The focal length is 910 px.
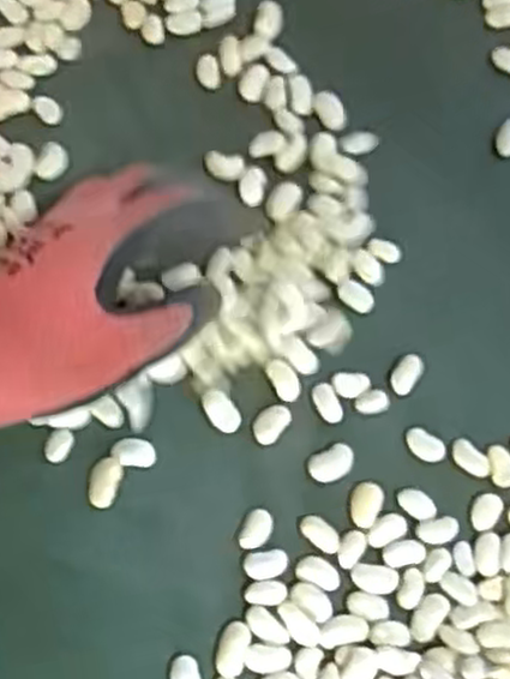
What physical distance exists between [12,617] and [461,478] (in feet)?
0.747

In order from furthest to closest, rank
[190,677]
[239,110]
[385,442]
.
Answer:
[239,110]
[385,442]
[190,677]

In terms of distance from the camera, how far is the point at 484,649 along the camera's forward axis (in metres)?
0.418

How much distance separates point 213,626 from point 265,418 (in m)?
0.104

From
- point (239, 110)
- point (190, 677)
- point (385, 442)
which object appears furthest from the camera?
point (239, 110)

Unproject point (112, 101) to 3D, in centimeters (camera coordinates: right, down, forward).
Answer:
(-7.8, -12.9, 50.2)

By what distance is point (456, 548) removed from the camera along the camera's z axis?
439 mm

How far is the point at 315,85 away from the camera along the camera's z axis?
51.2 centimetres

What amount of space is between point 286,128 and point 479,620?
272mm

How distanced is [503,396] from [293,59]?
0.216 meters

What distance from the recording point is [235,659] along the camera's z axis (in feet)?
1.355

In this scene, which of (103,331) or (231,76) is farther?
(231,76)

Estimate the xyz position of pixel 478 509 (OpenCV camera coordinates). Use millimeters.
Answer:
(110, 84, 444)

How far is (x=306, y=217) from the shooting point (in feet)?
1.566

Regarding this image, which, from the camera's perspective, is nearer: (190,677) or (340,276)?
(190,677)

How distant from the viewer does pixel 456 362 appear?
0.467 m

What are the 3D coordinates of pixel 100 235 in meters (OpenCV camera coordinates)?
(-0.062, -0.041, 0.363)

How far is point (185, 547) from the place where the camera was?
42.9 centimetres

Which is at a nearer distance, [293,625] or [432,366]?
[293,625]

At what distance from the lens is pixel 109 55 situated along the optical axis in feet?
1.687

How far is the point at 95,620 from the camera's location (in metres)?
0.418

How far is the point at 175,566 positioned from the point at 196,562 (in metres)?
0.010

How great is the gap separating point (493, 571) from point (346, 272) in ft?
0.545
